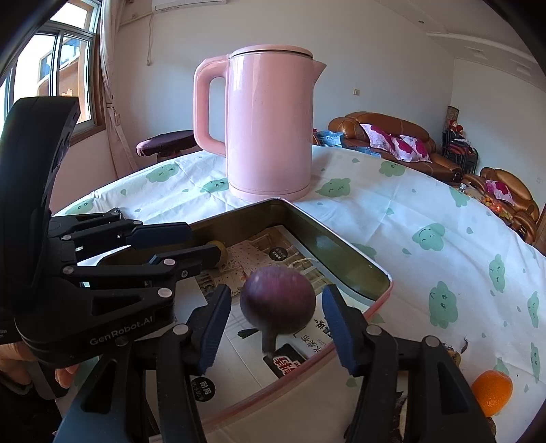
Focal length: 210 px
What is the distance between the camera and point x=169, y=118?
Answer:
1.82 metres.
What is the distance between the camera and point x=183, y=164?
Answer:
0.37 metres.
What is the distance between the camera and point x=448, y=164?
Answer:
2.25 metres.
